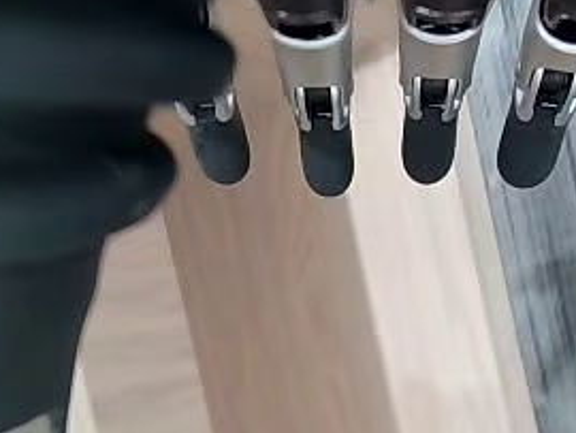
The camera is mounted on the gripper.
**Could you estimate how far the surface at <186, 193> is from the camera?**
74.6 cm

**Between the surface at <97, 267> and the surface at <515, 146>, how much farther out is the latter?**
11.4 cm

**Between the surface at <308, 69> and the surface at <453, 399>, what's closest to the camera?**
The surface at <308, 69>

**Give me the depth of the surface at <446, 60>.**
15.7 cm

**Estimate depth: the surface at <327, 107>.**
16.4 cm

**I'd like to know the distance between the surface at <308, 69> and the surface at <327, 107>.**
1.7 cm

